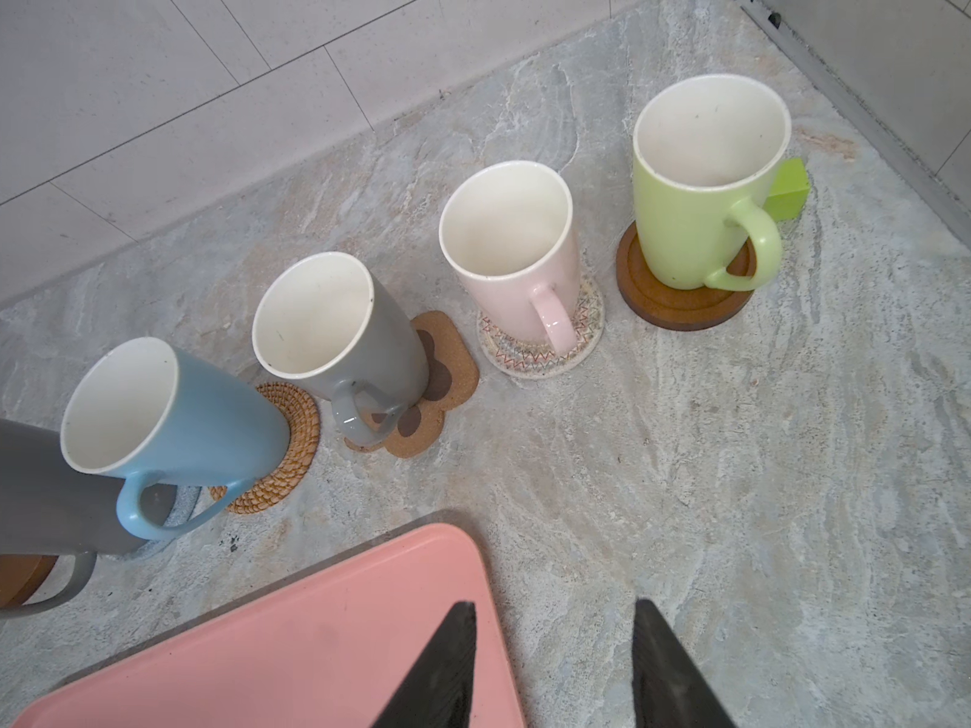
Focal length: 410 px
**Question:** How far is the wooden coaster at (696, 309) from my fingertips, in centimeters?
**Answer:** 25.9

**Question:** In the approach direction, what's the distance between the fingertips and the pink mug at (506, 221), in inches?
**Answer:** 9.2

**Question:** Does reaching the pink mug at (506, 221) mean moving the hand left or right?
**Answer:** left

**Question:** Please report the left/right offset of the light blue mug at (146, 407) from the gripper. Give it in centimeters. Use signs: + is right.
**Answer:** -28.8

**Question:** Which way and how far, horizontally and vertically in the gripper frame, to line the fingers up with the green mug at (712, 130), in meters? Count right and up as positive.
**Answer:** (0.103, 0.108)

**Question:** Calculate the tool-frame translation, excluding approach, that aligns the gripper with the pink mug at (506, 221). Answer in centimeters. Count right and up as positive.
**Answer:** (-3.0, 5.8)

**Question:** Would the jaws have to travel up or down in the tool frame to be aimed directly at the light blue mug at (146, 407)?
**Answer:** down

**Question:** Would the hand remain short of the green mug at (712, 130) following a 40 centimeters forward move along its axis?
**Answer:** nope

